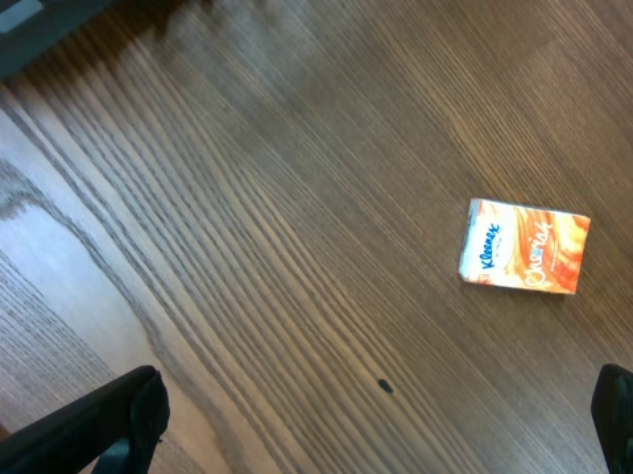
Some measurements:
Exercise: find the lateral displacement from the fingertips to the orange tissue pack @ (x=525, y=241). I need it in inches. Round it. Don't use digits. Four inches right.
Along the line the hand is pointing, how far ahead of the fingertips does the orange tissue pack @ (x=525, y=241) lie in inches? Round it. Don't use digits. Six inches.
